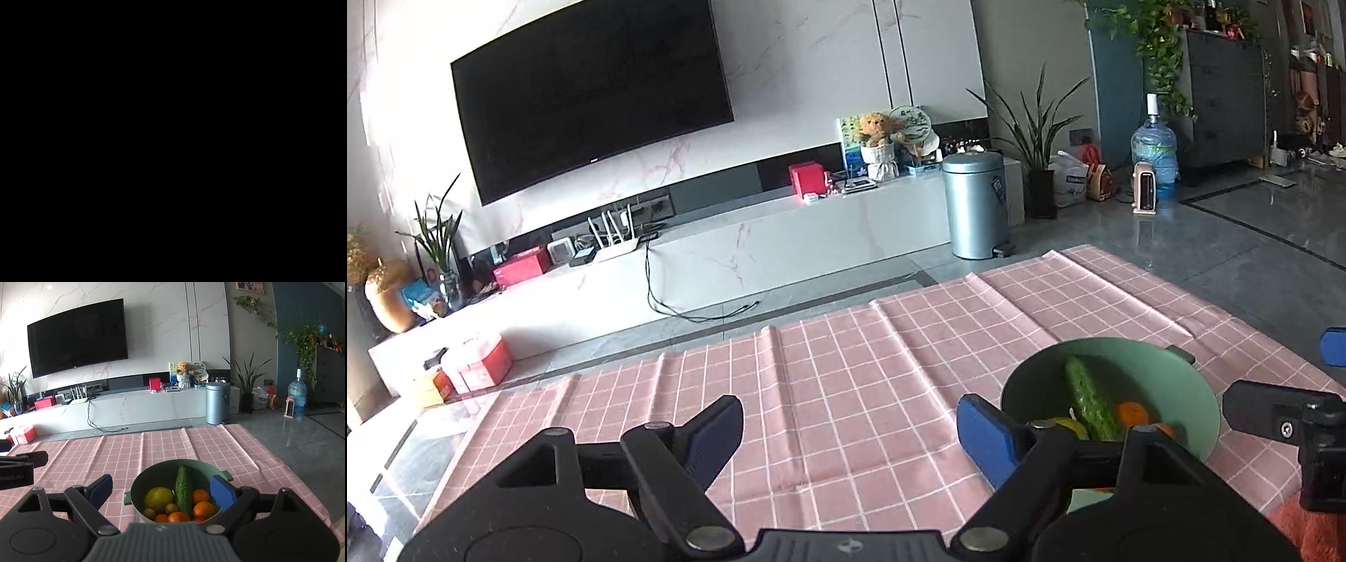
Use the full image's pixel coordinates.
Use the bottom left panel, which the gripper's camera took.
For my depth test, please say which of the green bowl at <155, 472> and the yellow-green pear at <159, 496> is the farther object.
The green bowl.
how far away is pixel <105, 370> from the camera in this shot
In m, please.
About 1.93 meters.
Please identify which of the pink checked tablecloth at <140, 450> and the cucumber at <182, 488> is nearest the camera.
The cucumber.
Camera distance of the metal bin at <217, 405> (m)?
About 1.74 meters.
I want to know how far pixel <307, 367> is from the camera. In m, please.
About 2.03 meters.
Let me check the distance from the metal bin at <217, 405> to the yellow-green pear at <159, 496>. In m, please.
About 1.50 meters.
